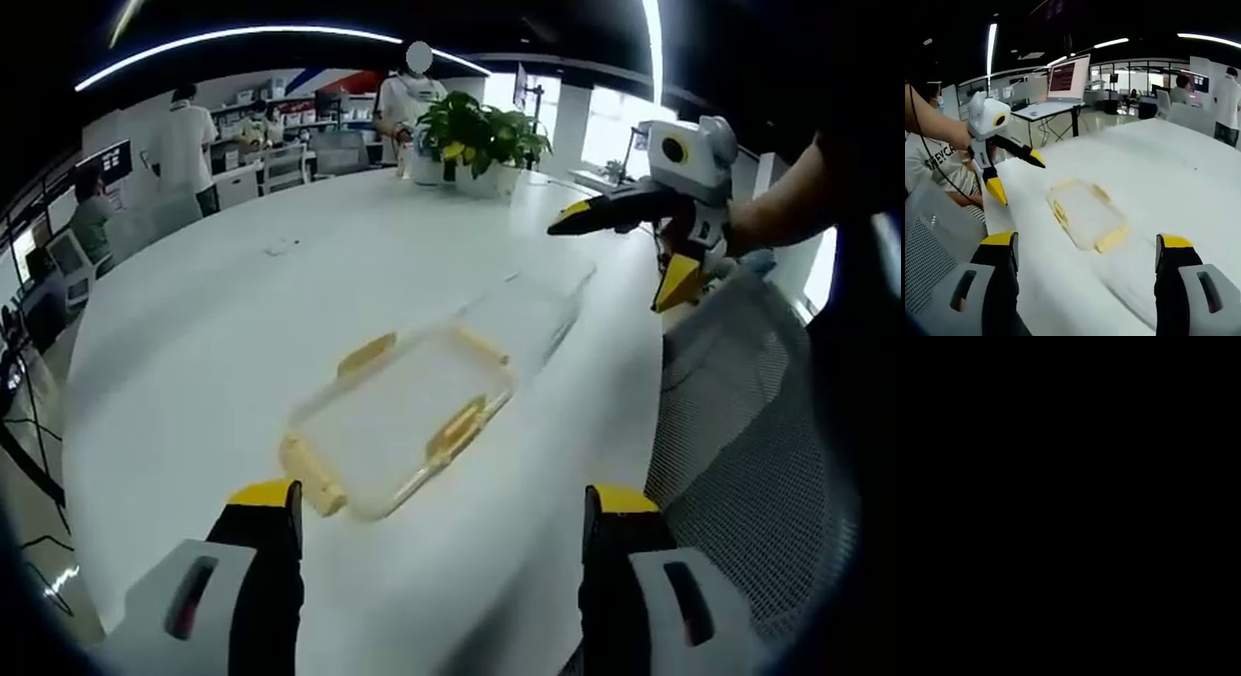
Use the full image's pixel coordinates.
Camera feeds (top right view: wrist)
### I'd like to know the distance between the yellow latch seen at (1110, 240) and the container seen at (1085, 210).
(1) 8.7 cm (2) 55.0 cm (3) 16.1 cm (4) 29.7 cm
1

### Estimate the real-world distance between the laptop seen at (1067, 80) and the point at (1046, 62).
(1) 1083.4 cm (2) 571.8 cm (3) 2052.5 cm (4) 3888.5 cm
2

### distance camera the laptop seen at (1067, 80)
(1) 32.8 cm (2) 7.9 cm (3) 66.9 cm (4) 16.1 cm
3

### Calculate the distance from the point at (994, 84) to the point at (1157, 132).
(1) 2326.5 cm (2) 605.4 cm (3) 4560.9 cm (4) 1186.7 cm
2

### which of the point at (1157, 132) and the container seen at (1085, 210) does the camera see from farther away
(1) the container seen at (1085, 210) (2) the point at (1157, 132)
2

